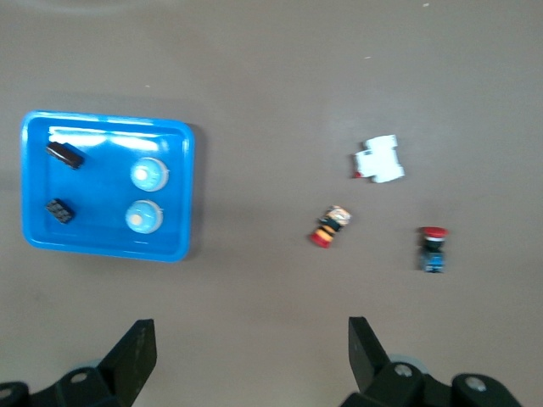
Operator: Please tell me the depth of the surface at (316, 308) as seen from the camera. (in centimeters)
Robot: The depth is 63.9 cm.
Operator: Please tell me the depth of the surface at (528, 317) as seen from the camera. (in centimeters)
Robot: The depth is 60.7 cm.
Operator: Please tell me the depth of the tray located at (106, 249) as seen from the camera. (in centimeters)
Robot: The depth is 63.2 cm.
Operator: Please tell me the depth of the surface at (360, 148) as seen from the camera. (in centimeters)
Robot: The depth is 59.6 cm.
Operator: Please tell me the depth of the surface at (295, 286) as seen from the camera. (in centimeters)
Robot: The depth is 63.7 cm.
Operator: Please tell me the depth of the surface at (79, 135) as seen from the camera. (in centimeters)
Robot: The depth is 63.2 cm.
